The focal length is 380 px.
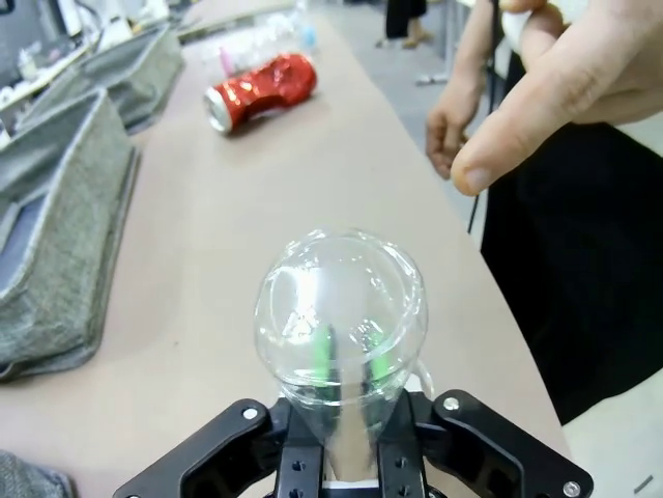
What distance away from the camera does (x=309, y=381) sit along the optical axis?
89 millimetres

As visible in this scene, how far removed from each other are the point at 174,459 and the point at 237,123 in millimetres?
355

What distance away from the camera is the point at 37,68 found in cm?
139.9

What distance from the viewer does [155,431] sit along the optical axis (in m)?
0.189

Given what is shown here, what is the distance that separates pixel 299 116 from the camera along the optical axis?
397 mm

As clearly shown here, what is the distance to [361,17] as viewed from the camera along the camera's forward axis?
3.586 m

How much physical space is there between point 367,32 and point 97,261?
11.953 ft

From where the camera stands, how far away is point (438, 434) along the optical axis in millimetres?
96

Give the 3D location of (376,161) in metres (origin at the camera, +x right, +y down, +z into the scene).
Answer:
(0.041, -0.082, 0.322)

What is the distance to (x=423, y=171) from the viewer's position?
30.4cm

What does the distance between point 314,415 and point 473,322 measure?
0.483 feet

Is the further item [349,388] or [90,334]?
[90,334]

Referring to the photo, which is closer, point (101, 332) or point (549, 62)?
point (549, 62)

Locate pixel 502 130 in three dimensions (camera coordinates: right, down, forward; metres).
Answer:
(0.055, -0.040, 0.107)

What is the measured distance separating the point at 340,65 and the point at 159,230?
340mm

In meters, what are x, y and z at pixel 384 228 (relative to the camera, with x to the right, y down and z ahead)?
(0.039, -0.020, 0.267)

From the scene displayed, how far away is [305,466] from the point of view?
8.3 cm

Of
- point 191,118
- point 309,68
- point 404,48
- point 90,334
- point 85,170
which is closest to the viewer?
point 90,334

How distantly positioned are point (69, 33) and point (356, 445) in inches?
101.12

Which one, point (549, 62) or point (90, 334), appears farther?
point (90, 334)

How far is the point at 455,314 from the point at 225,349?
13.9 centimetres

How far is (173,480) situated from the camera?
0.244 feet

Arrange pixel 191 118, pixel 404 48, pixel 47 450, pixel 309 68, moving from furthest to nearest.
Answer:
pixel 404 48 → pixel 191 118 → pixel 309 68 → pixel 47 450
